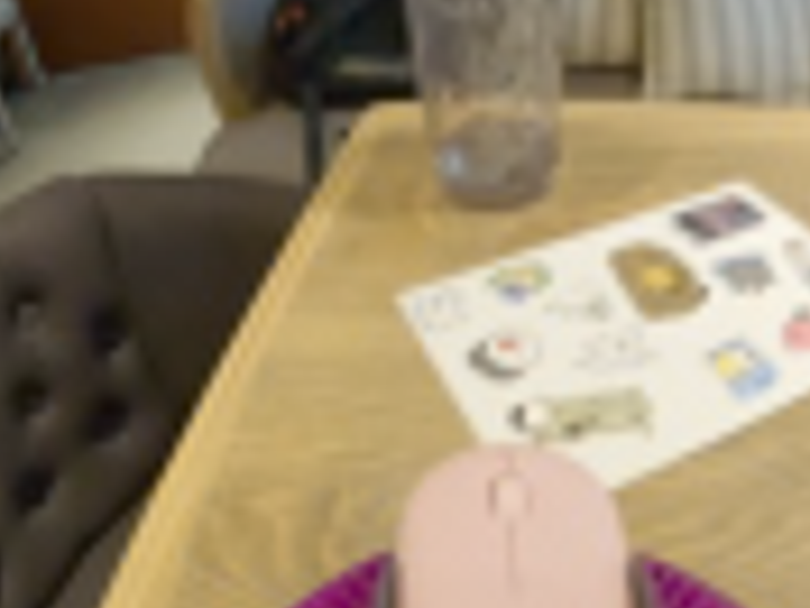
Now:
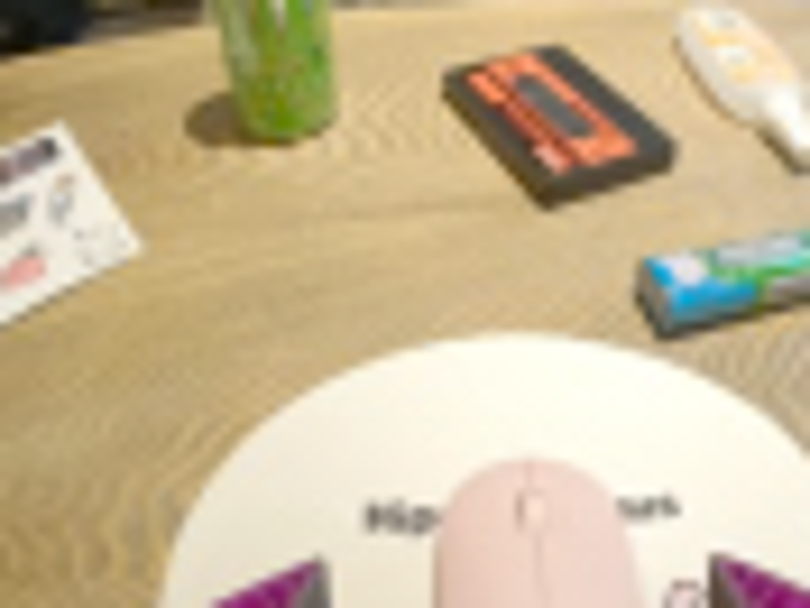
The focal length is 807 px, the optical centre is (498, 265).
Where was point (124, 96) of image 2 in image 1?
[797, 167]
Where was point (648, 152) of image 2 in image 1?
out of view
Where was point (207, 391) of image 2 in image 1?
out of view
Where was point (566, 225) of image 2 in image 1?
out of view
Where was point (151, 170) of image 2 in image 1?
out of view
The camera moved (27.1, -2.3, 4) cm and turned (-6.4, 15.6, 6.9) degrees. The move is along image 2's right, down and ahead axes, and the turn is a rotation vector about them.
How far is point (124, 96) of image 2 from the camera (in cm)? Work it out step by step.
In image 1: (797, 167)
Lens distortion: too large to triangulate
Depth ≈ 45.8 cm
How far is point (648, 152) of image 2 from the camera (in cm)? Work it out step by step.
In image 1: out of view, so can't triangulate
Depth ≈ 39.6 cm
